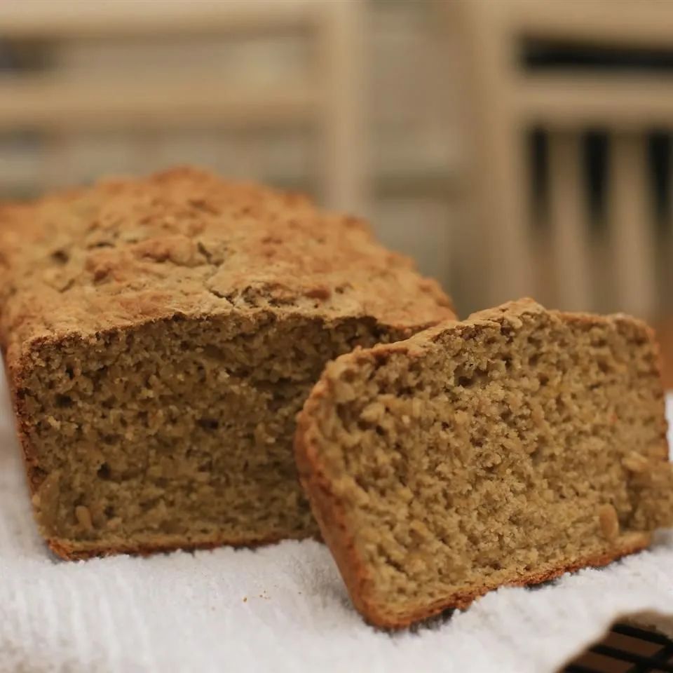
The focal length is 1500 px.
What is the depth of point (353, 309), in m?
0.396
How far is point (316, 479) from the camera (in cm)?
34.3
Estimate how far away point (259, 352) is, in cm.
39.7
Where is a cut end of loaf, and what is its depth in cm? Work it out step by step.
Position in the image: (174, 431)
Opposite edges: (29, 479), (399, 336)
Apparent span = sqrt((399 - 29)**2 + (479 - 336)**2) = 397 px
Real span ~ 10.5 cm
Distance = focal length * real span / apparent span = 1500 * 10.5 / 397 = 39.7 cm
